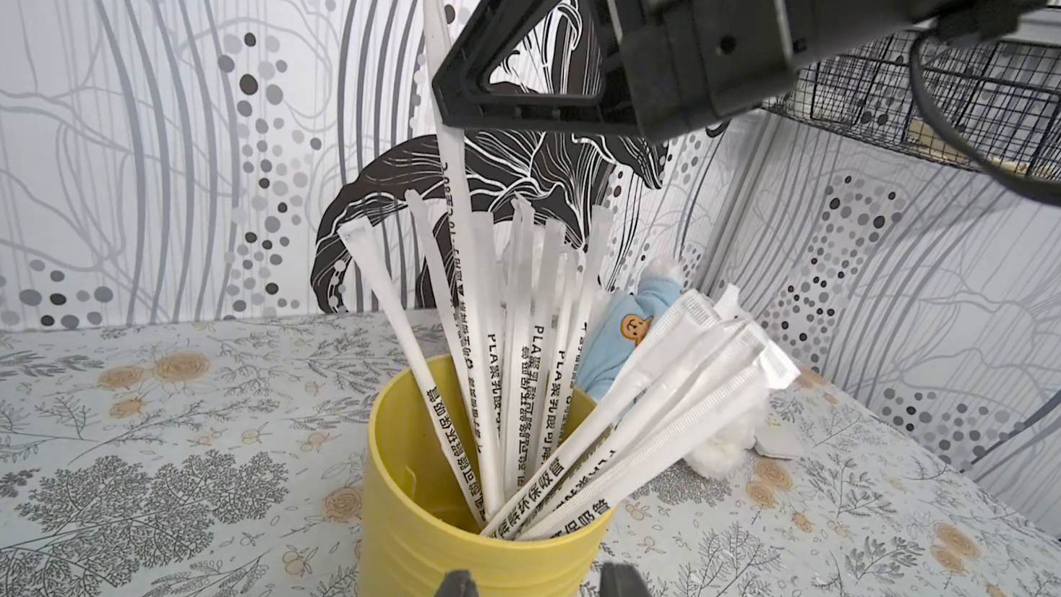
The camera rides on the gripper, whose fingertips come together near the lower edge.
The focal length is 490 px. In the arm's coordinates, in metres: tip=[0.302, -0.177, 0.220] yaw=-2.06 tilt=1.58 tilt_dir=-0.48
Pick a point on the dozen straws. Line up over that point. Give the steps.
Dozen straws: at (507, 353)
Going straight down, the gripper lands: below the picture
Error right in the picture ≈ -0.002 m
Error up in the picture ≈ 0.160 m
Picture right, in the arm's axes = (cos(yaw), sin(yaw)) = (cos(-2.06), sin(-2.06)) = (-0.470, -0.883)
Picture up, in the arm's axes = (-sin(yaw), cos(yaw)) = (0.883, -0.470)
Move = error right × picture right + error up × picture up = -0.002 × (-0.470, -0.883) + 0.160 × (0.883, -0.470) = (0.142, -0.073) m
Goal = tip + move = (0.302, -0.177) + (0.142, -0.073) = (0.444, -0.250) m
Distance to move = √(0.142² + (-0.073)²) = 0.160 m
Lined up already (within 0.02 m)? 0.160 ≥ 0.02, so no
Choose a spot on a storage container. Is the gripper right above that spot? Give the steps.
Storage container: at (410, 512)
Going straight down, the gripper lands: below the picture
Error right in the picture ≈ -0.029 m
Error up in the picture ≈ 0.061 m
Picture right, in the arm's axes = (cos(yaw), sin(yaw)) = (cos(-2.06), sin(-2.06)) = (-0.470, -0.883)
Picture up, in the arm's axes = (-sin(yaw), cos(yaw)) = (0.883, -0.470)
Move = error right × picture right + error up × picture up = -0.029 × (-0.470, -0.883) + 0.061 × (0.883, -0.470) = (0.067, -0.003) m
Goal = tip + move = (0.302, -0.177) + (0.067, -0.003) = (0.369, -0.180) m
Distance to move = √(0.067² + (-0.003)²) = 0.067 m
Lined up (within 0.02 m)? 0.067 ≥ 0.02, so no
